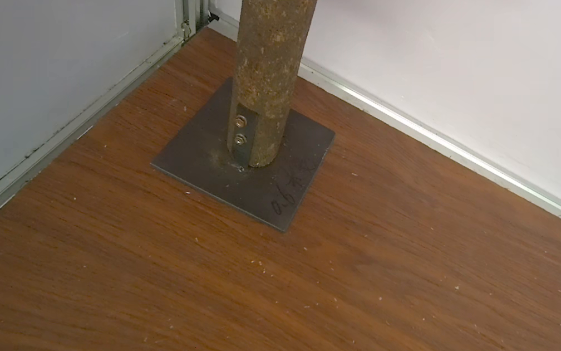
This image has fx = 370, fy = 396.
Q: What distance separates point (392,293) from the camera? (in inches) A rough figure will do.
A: Estimated at 14 inches.
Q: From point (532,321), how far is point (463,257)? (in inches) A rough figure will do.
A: It's about 4 inches.
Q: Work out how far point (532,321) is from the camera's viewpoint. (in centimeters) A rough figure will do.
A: It's about 36 centimeters away.
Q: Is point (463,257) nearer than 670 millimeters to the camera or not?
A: yes
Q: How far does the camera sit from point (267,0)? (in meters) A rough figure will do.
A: Its depth is about 0.26 meters.
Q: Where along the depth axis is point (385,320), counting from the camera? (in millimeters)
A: The camera is 346 millimeters from point (385,320).
